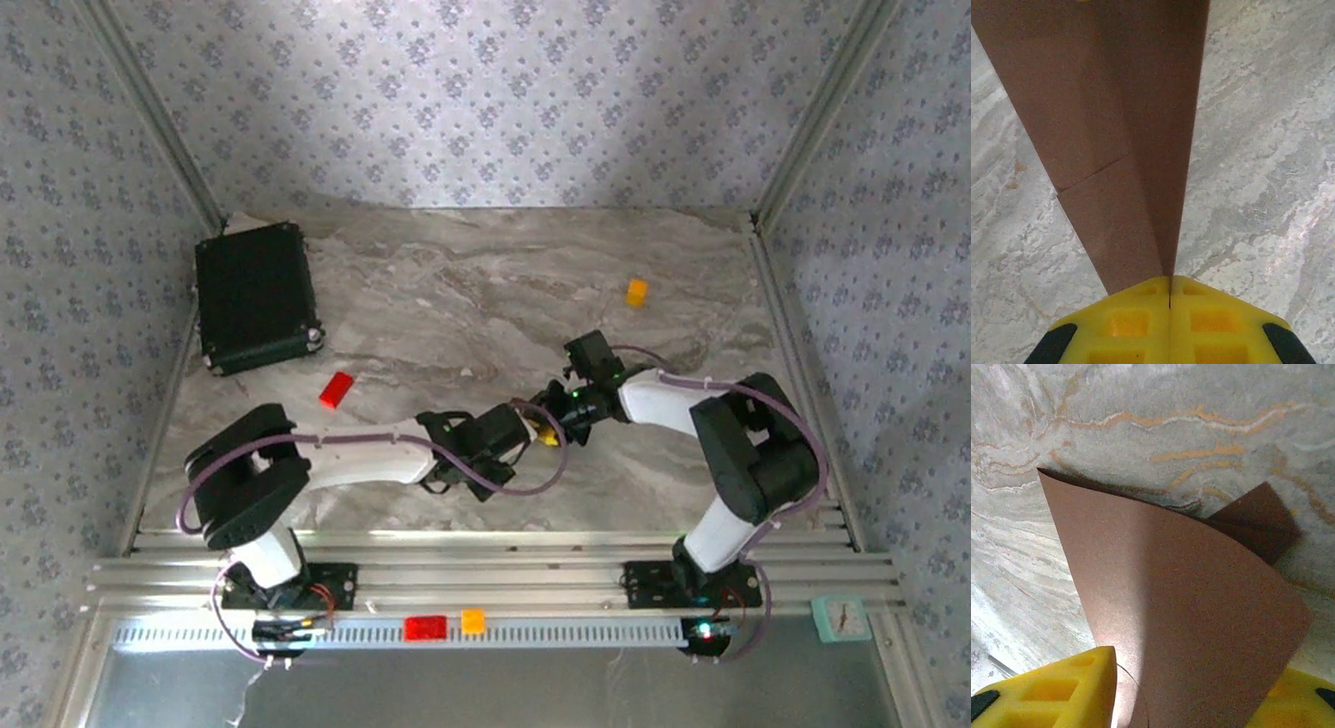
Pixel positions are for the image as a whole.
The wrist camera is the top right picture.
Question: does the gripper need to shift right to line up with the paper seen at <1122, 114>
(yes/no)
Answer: No

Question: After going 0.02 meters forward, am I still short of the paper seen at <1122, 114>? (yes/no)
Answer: Yes

